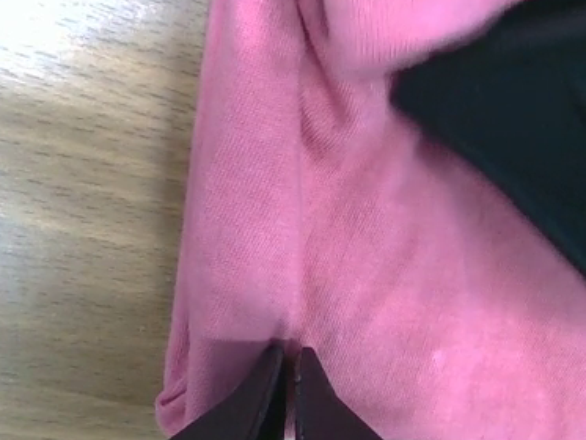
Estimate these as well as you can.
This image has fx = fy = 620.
Operator: distance from camera to point column 7, row 168?
Robot: around 0.128 m
Operator: what depth is point column 101, row 379 at
Robot: around 0.141 m
Operator: What's the depth to point column 118, row 24?
Robot: around 0.129 m
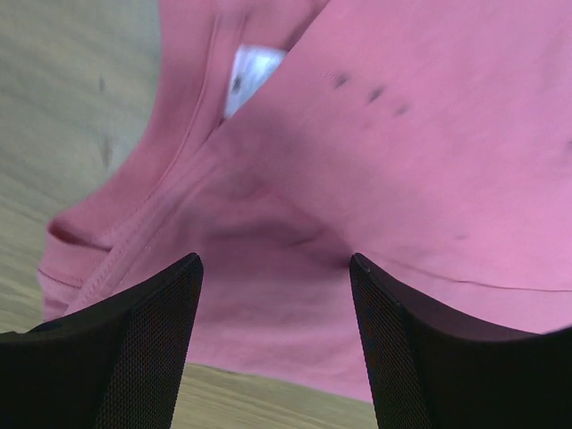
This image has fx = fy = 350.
Operator: distance from camera to point column 207, row 416?
Robot: around 0.198 m
Operator: what depth is point column 290, row 407 at
Robot: around 0.201 m
Operator: What's the depth to point column 279, row 193?
Robot: around 0.148 m
